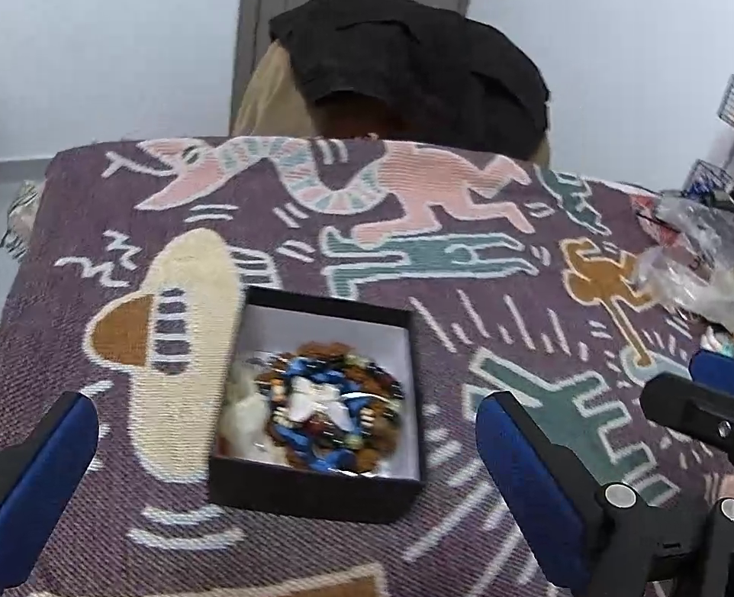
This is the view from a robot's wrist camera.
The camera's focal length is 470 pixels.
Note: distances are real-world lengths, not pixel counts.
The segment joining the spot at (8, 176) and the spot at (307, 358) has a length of 72.4 inches.
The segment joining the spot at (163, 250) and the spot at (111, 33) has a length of 54.9 inches.
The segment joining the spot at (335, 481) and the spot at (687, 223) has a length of 21.7 inches.
